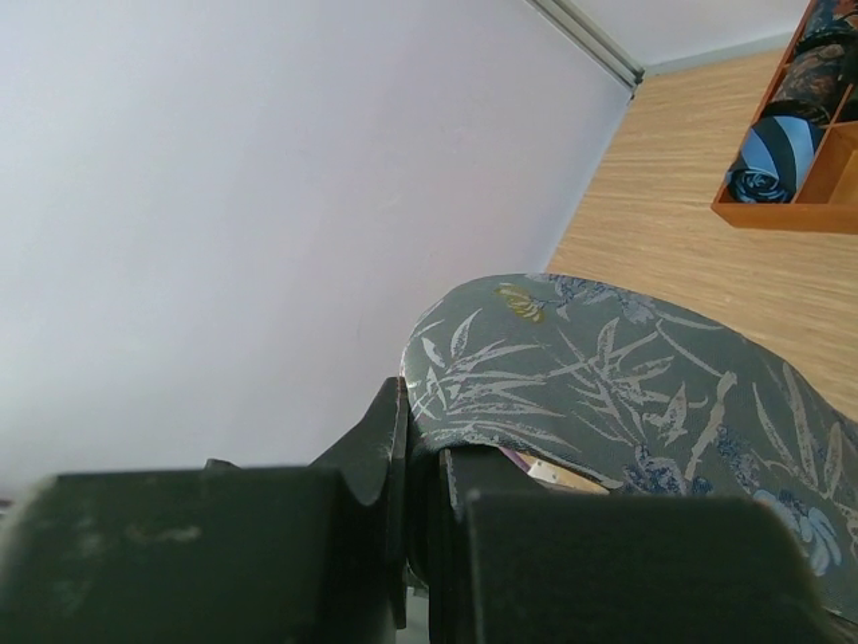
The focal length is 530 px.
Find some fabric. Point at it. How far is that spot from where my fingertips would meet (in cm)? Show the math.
Where the fingertips would meet: pixel (421, 385), depth ≈ 14.9 cm
Fabric: pixel (770, 171), depth ≈ 49.5 cm
Forward = object depth − fingertip depth = 49.5 − 14.9 = 34.6 cm
Right of the fingertips ≈ 32.6 cm
Down from the fingertips ≈ -16.1 cm
Straight-line distance = √(forward² + right² + down²) = √(34.6² + 32.6² + (-16.1)²) = 50.2 cm
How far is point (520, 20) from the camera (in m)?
0.811
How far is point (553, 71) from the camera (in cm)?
85.1
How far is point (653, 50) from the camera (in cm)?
81.3
